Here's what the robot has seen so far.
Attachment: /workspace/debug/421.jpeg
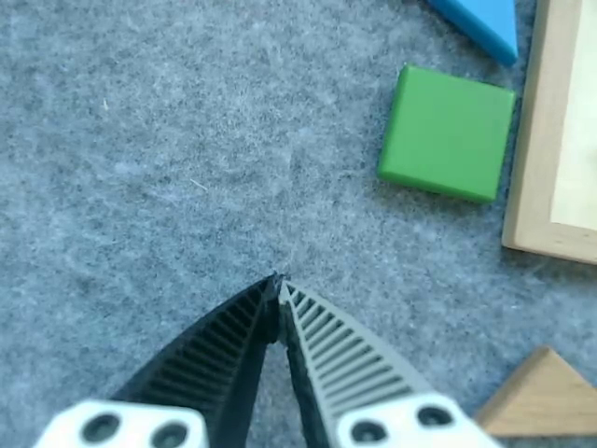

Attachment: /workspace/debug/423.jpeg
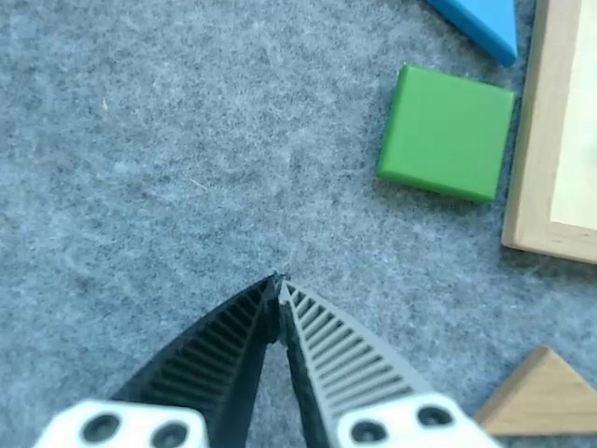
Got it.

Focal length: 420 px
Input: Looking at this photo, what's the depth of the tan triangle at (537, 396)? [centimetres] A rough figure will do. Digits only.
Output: 12
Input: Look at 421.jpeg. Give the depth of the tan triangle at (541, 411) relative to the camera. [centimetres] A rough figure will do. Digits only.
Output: 12
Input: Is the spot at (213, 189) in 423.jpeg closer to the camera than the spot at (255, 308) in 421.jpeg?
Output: No
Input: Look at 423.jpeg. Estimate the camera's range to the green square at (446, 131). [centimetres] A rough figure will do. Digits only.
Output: 13
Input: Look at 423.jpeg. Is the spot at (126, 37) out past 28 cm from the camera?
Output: No
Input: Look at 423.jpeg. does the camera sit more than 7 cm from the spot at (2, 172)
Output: Yes
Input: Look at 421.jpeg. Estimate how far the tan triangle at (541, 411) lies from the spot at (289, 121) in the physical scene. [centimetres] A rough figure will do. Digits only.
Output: 11
